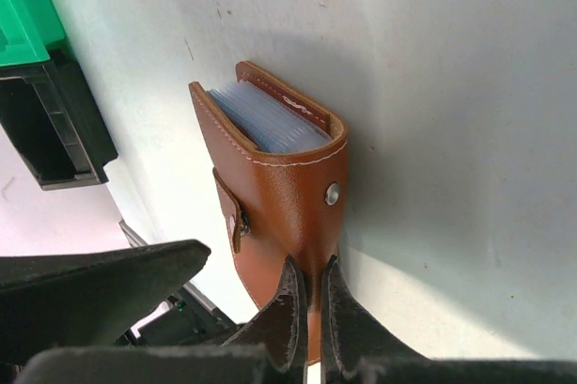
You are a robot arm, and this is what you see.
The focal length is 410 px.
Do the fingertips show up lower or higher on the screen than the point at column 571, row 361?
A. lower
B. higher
B
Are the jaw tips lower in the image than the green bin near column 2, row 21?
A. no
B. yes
B
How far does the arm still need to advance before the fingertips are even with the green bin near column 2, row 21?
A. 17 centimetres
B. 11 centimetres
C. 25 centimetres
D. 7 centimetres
C
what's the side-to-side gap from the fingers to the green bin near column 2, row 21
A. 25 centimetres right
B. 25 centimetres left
B
